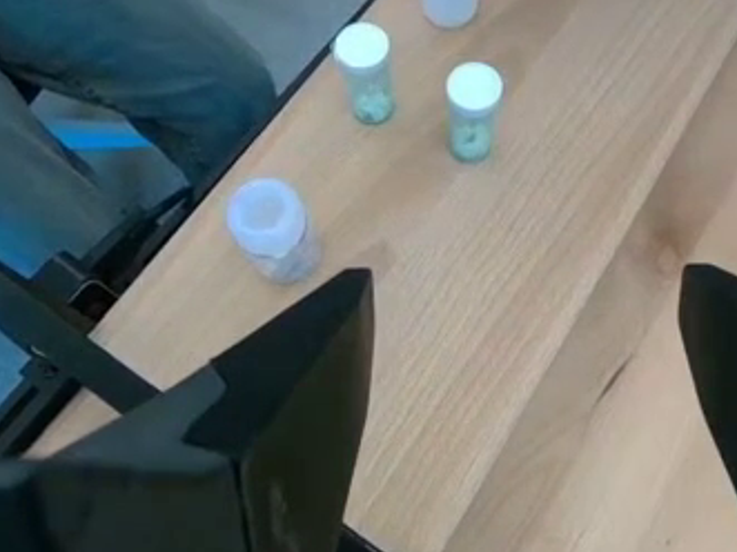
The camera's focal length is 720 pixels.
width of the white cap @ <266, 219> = 3.5 cm
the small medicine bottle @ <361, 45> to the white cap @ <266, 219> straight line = 9.7 cm
